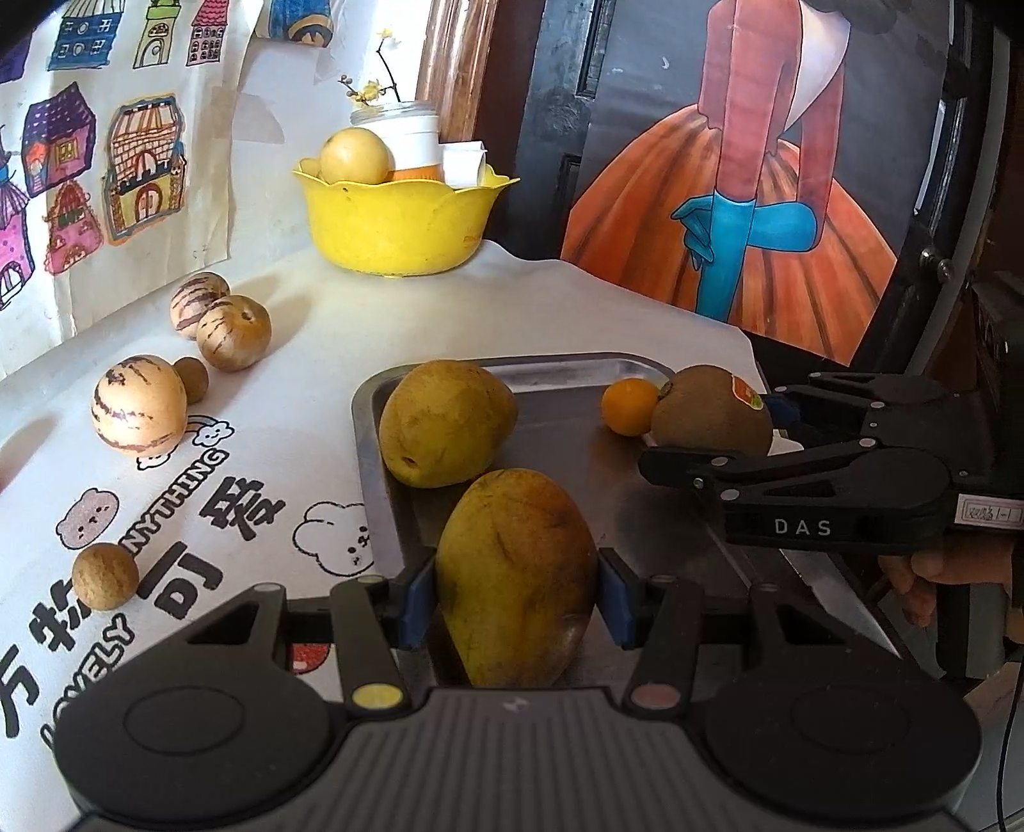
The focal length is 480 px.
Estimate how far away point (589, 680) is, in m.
0.150
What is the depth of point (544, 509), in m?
0.130
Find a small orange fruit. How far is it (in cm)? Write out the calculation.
Location: (630, 406)
Endpoints: (619, 435), (635, 377)
Apparent span = sqrt((635 - 619)^2 + (435 - 377)^2) = 60 px
Actual span: about 3.3 cm
Depth = focal length * actual span / apparent span = 480 * 3.3 / 60 = 26.4 cm
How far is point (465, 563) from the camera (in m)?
0.125
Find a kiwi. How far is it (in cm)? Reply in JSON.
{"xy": [711, 410], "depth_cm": 19.7}
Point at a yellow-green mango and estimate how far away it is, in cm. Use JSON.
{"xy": [518, 576], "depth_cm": 11.8}
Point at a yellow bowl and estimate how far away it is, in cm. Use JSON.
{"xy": [397, 224], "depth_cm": 34.7}
